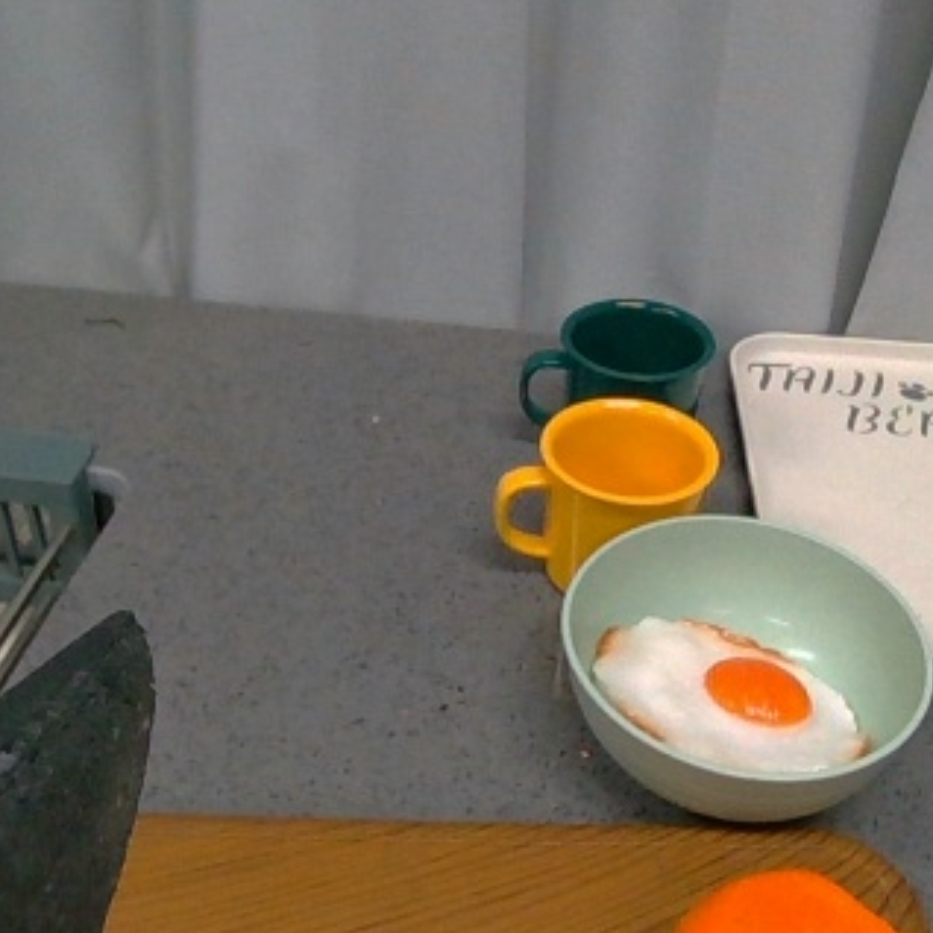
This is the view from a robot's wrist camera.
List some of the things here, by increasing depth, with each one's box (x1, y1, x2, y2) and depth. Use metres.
fried egg: [593, 616, 868, 772]; 0.441 m
yellow mug: [493, 399, 719, 590]; 0.529 m
dark green mug: [519, 299, 716, 425]; 0.607 m

